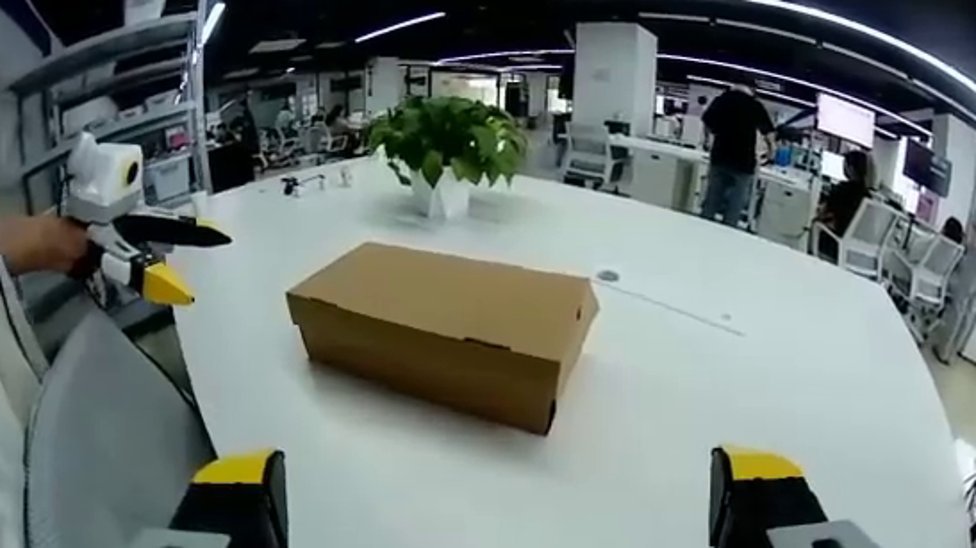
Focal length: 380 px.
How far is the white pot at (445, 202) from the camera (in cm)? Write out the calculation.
Real size ≈ 13.7 cm
Opposite edges: (415, 197), (470, 193)
Apparent size = sqrt((470 - 415)^2 + (197 - 193)^2) = 55 px
Distance from the camera = focal length * real size / apparent size = 380 * 13.7 / 55 = 94.7 cm
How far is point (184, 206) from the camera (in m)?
1.154
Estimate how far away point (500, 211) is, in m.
0.938
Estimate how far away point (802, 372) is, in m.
0.378
